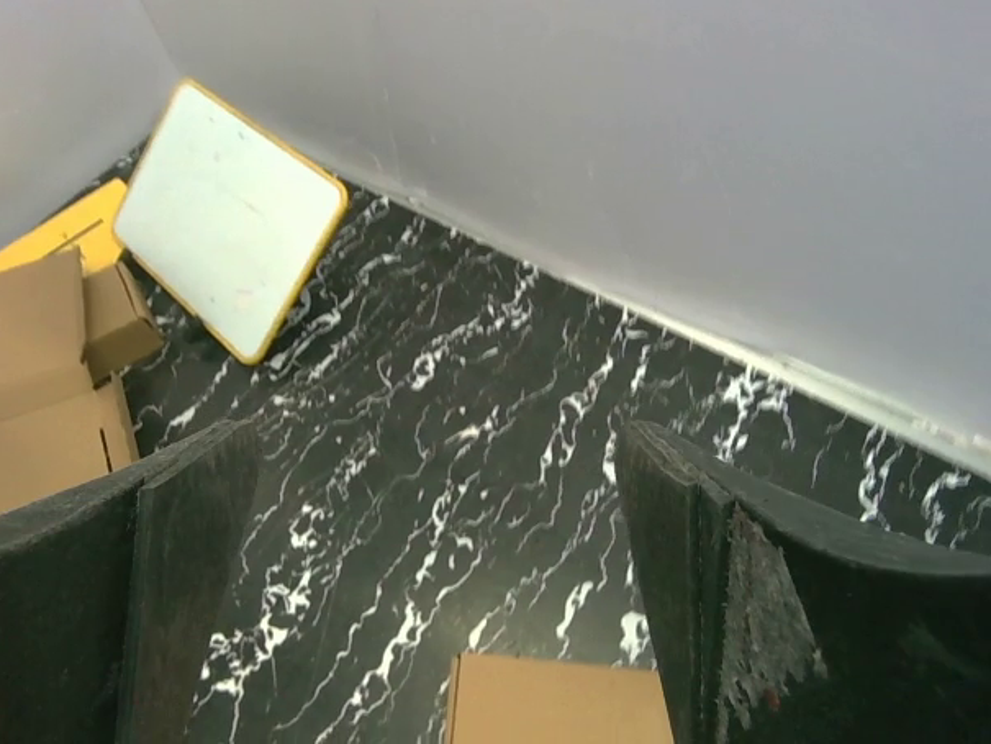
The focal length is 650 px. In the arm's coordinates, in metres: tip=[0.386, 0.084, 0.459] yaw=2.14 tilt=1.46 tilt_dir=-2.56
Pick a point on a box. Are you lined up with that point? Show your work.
Box: at (505, 698)
Going straight down, the gripper lands at: (496, 667)
Error right in the picture ≈ 0.005 m
Error up in the picture ≈ -0.021 m
Picture right, in the arm's axes = (cos(yaw), sin(yaw)) = (cos(2.14), sin(2.14)) = (-0.539, 0.842)
Picture up, in the arm's axes = (-sin(yaw), cos(yaw)) = (-0.842, -0.539)
Move = error right × picture right + error up × picture up = 0.005 × (-0.539, 0.842) + (-0.021) × (-0.842, -0.539) = (0.015, 0.016) m
Target = tip + move = (0.386, 0.084) + (0.015, 0.016) = (0.401, 0.100) m
Length of the move = √(0.015² + 0.016²) = 0.022 m
Lined up (within 0.02 m)? 0.022 ≥ 0.02, so no
